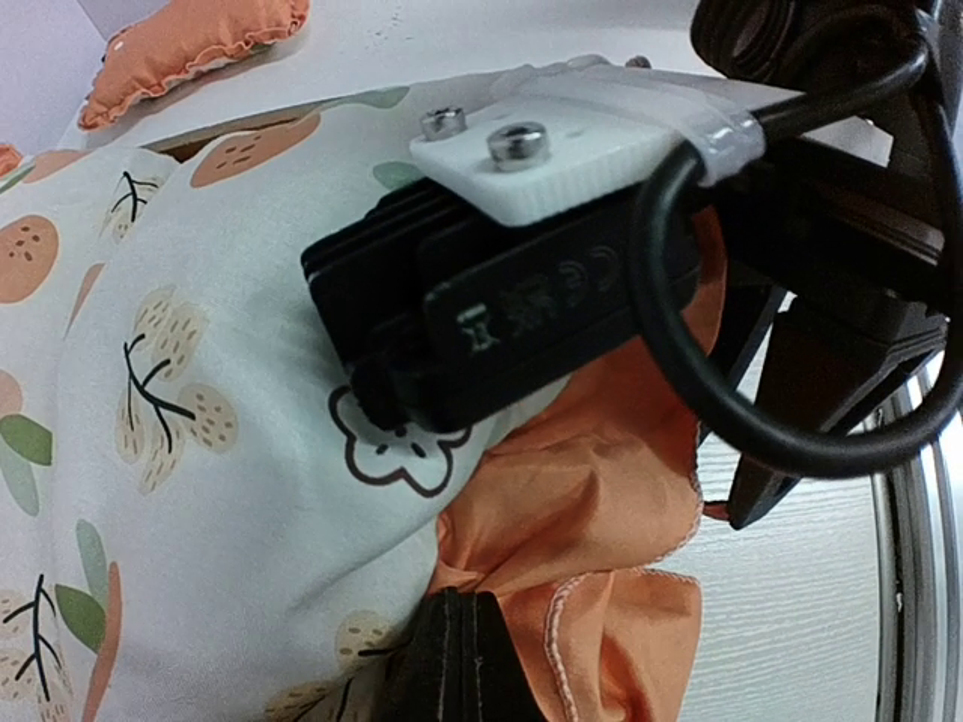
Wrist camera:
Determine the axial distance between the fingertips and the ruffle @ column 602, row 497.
11 millimetres
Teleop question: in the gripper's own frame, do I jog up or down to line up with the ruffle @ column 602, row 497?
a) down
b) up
b) up
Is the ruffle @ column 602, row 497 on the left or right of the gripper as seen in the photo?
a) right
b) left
a) right
